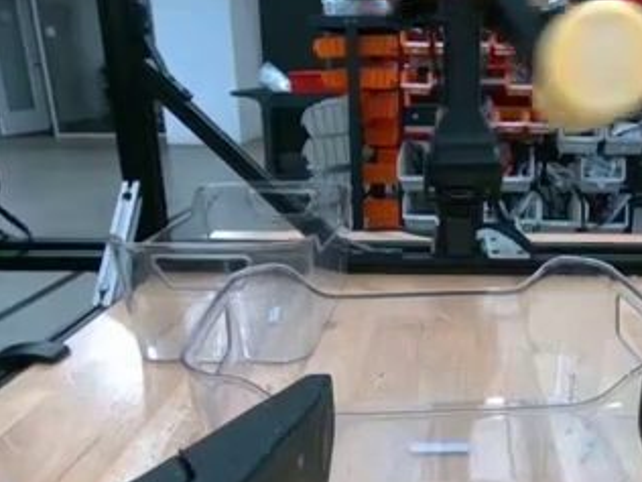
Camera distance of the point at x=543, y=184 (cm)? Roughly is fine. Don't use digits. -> Two hundred thirty-four centimetres
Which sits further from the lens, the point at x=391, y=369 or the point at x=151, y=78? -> The point at x=151, y=78
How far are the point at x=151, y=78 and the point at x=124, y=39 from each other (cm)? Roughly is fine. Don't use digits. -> Four centimetres
